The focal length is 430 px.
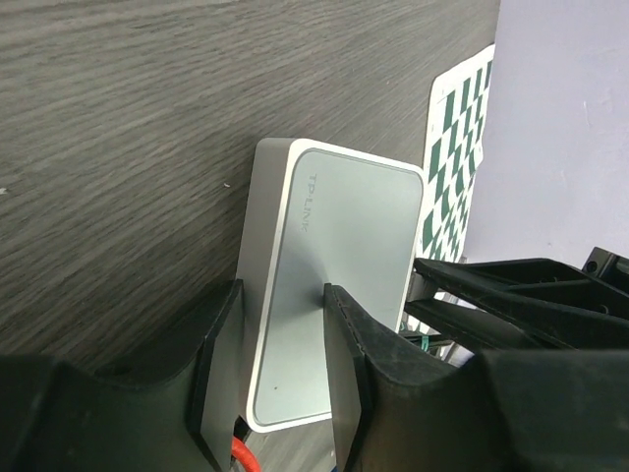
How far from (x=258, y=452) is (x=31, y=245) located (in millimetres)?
163

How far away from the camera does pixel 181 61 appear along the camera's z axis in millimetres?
113

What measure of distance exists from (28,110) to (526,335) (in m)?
0.212

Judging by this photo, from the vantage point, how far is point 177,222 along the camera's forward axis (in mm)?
124

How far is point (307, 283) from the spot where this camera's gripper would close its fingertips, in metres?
0.009

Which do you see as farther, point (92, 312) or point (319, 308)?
point (319, 308)

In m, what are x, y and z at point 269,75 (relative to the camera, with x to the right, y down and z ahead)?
(-0.016, -0.057, 0.150)

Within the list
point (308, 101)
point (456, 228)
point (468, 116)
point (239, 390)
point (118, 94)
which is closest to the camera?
point (118, 94)

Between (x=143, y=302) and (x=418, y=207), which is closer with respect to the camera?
(x=143, y=302)

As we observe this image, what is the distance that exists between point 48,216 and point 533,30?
688 millimetres

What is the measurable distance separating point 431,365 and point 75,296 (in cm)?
8.2

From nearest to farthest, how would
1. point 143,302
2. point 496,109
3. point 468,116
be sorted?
point 143,302
point 468,116
point 496,109

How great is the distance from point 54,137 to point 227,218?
66mm

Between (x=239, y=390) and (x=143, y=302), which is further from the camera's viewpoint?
(x=239, y=390)

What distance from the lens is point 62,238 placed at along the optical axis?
0.092 m

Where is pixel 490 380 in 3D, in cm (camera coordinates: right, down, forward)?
(1.4, 1.2, 3.5)

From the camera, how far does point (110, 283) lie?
107 mm

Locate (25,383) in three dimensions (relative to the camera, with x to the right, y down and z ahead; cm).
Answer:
(-2.3, 1.2, 3.1)

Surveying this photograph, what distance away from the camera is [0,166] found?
0.078 m

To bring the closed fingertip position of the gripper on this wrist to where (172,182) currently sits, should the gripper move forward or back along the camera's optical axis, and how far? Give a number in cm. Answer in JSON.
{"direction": "back", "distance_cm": 2.9}

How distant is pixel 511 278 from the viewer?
8.86 inches

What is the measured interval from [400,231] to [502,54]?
57.5 centimetres

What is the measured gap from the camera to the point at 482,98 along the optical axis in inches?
23.75

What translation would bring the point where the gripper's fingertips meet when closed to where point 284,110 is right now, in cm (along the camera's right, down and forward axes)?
(0.0, -6.7, 1.5)

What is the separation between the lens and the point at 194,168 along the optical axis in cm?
12.6

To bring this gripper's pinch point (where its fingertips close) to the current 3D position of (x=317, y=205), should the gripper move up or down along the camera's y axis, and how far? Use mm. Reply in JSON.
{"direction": "up", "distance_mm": 29}

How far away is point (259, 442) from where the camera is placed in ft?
0.676
